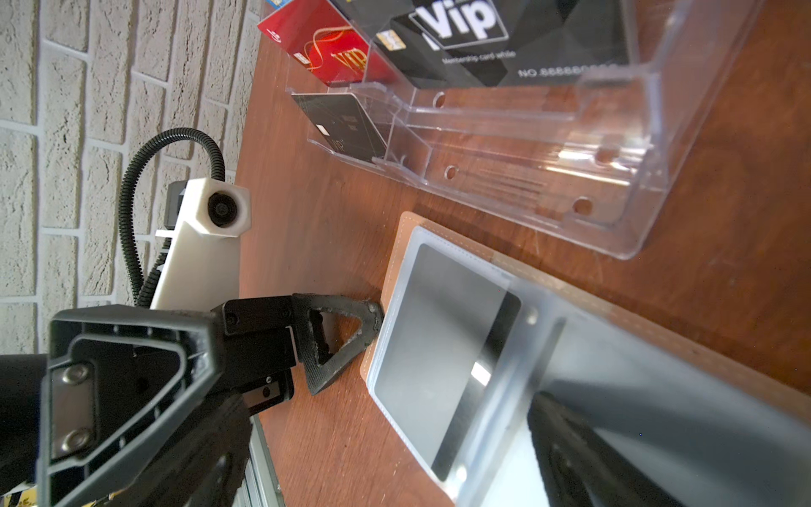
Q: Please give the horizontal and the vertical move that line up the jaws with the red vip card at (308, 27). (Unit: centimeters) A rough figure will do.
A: The offset is 4 cm left and 12 cm up.
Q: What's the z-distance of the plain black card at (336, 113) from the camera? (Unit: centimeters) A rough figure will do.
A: About 16 cm.
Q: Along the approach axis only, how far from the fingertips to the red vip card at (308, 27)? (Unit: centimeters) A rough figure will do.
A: 11 cm along the approach axis.
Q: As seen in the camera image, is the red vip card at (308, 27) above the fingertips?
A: Yes.
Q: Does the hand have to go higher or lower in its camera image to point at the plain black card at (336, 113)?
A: Camera frame says up.
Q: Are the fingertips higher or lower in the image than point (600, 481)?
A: The fingertips are higher in the image.
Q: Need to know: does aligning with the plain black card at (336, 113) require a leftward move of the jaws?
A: Yes
